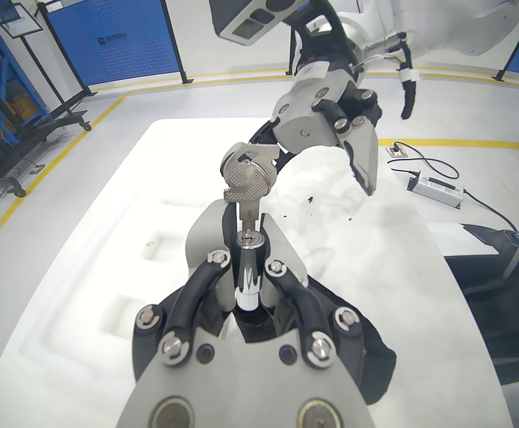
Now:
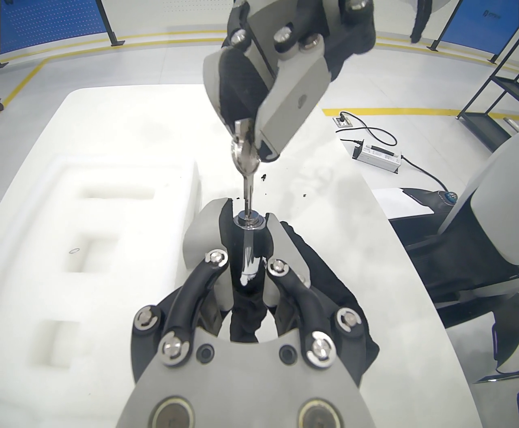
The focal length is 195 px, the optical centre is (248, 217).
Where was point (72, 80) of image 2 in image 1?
[149, 111]
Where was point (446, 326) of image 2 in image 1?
[502, 381]
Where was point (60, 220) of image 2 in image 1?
[141, 219]
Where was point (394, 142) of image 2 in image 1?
[456, 175]
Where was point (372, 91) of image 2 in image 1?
[430, 122]
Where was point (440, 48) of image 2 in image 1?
[506, 78]
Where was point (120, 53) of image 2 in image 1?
[189, 89]
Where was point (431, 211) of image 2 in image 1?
[496, 252]
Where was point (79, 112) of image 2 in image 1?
[159, 137]
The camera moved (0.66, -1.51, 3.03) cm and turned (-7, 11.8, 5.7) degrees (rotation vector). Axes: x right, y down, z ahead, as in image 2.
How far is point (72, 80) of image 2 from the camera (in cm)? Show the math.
Match in image 1: (149, 111)
Lens distortion: too large to triangulate
Depth ≈ 167.9 cm
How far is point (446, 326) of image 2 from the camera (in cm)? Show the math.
Match in image 1: (502, 381)
Lens distortion: too large to triangulate
Depth ≈ 42.6 cm
